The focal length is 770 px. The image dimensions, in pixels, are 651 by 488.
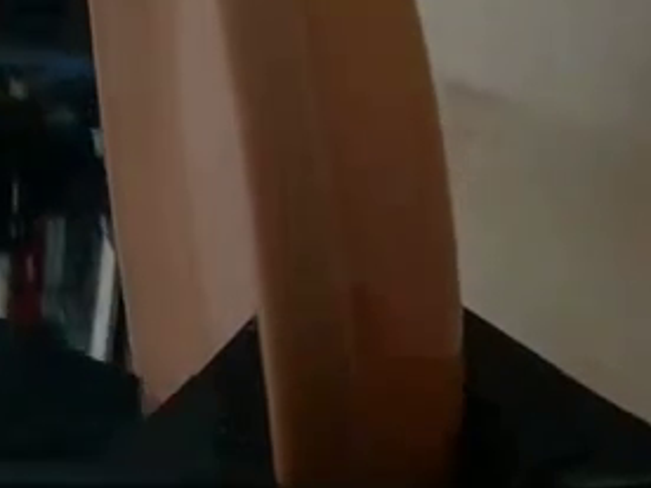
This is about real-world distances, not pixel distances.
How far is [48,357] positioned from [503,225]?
13.6 cm

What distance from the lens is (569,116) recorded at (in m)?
0.206

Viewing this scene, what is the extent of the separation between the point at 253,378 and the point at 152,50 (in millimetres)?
148

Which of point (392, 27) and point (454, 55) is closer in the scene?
point (392, 27)

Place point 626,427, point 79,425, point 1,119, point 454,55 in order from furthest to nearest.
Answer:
point 1,119 > point 454,55 > point 79,425 > point 626,427

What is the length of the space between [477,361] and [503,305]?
15.6 centimetres

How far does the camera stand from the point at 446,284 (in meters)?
0.072

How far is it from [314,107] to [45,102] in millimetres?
424

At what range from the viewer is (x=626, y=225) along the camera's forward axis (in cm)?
19.0

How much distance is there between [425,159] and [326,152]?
1.0 centimetres

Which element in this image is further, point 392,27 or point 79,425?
point 79,425

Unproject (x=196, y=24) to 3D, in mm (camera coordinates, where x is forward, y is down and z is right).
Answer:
(187, -55, -32)

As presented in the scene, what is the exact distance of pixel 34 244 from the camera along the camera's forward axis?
1.501 feet

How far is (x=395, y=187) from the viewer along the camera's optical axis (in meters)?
0.071

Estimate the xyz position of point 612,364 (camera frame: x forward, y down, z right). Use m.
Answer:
(0.195, 0.030, 0.071)

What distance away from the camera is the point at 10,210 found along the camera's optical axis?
0.424m

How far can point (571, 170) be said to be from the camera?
0.206 meters

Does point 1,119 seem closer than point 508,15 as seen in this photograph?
No

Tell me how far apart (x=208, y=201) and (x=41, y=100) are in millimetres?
306

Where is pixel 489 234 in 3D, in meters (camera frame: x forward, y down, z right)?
(0.235, -0.003, 0.050)

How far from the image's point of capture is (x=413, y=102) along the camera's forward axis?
73 mm

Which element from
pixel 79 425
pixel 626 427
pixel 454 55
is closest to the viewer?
pixel 626 427

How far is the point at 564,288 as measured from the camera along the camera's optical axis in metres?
0.208
